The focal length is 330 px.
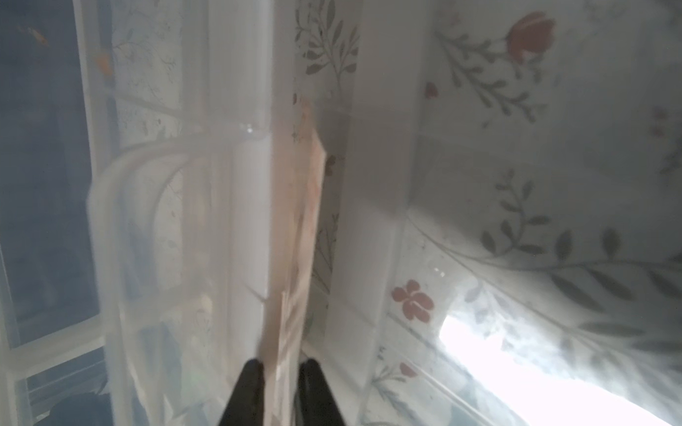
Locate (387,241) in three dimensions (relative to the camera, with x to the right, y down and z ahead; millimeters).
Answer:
(18, 11, 145)

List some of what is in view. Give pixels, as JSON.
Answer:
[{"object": "postcard", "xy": [298, 227]}]

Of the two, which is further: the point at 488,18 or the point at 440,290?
the point at 440,290

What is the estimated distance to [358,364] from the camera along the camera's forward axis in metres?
0.17

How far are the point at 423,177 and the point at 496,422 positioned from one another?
83 mm

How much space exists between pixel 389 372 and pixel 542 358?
0.206 ft

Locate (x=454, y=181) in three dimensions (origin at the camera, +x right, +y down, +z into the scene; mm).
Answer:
(38, -11, 122)

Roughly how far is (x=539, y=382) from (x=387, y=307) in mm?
54

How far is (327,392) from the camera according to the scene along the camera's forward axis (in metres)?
0.08

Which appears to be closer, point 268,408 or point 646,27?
point 646,27

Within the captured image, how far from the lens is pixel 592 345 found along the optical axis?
107mm

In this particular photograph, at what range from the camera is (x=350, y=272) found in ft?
0.53

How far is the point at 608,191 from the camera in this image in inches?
3.84

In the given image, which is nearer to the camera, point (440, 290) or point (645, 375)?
point (645, 375)

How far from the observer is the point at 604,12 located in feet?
0.29

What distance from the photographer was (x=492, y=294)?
0.399 feet

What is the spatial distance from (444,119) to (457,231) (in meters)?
0.04

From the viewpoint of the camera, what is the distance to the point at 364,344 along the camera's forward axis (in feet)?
0.54
